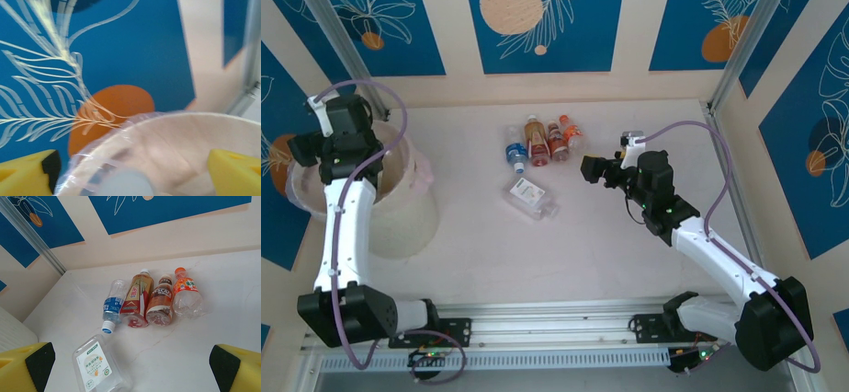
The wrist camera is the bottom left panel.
Test item: indicate whether the red-and-gold bottle at column 135, row 298 is located left or right of the gripper. Right.
Measure the sideways offset of the brown Nescafe bottle at column 160, row 301 from the jaws. Right 0.065 m.
Should the TCP slide left or right to align with the orange-capped bottle at column 185, row 294? Right.
By how much should the gripper move forward to bring its tips level with the orange-capped bottle at column 185, row 294? 0.241 m.
What distance along the pointing axis separates the jaws from the brown Nescafe bottle at column 160, row 301? 0.243 m.
